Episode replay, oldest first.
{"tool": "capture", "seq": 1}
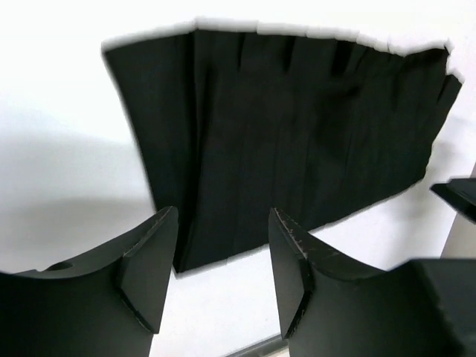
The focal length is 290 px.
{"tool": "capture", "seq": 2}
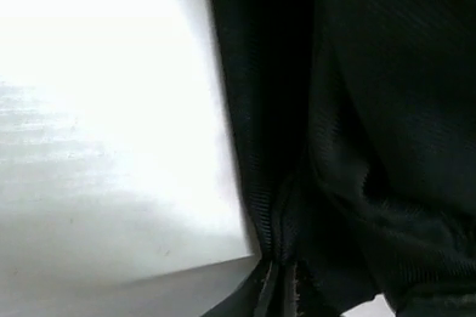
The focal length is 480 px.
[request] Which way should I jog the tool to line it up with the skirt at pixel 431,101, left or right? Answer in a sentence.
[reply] It's right for the skirt at pixel 431,101.
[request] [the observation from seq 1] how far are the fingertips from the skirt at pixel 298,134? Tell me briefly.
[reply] About 18.3 cm straight-line.
